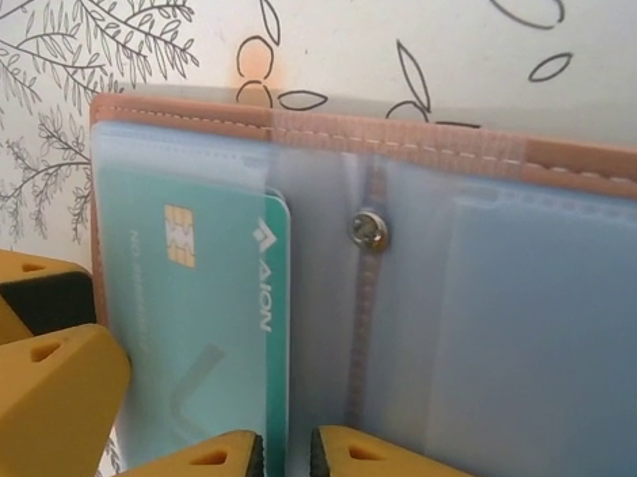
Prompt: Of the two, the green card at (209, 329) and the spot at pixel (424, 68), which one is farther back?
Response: The green card at (209, 329).

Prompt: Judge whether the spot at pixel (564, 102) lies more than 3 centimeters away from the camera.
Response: Yes.

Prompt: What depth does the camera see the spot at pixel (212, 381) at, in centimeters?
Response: 11.2 centimeters.

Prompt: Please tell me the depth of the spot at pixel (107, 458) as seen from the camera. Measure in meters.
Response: 0.168 meters.

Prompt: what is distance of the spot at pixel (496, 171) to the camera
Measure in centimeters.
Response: 7.0 centimeters.

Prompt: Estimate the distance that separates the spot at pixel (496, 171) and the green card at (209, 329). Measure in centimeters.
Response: 6.6 centimeters.

